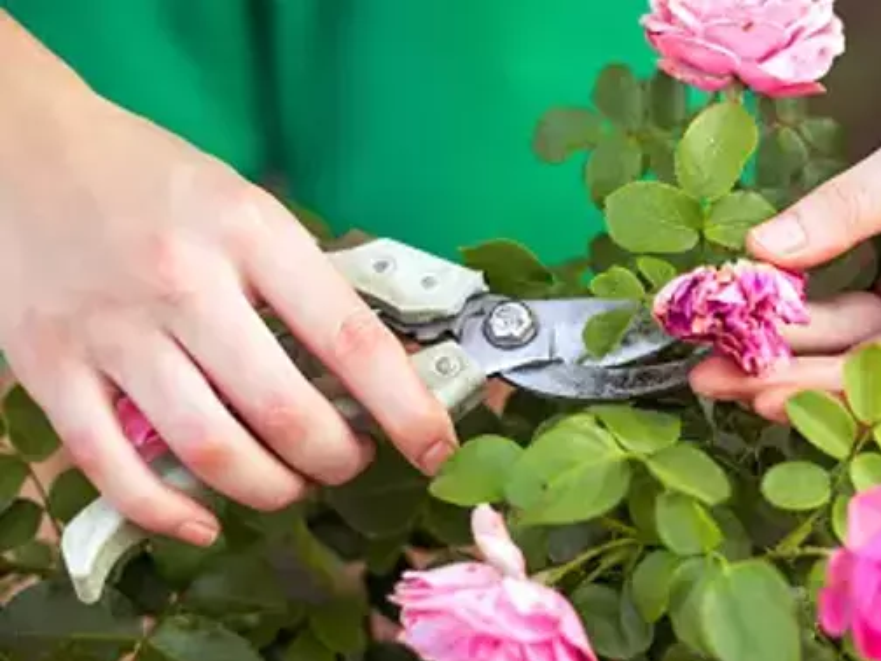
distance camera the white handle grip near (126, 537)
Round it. 76 centimeters
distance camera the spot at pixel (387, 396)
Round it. 74 centimeters
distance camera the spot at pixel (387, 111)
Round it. 100 centimeters
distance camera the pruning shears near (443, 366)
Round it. 78 centimeters
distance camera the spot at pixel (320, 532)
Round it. 94 centimeters
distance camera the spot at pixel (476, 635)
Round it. 72 centimeters
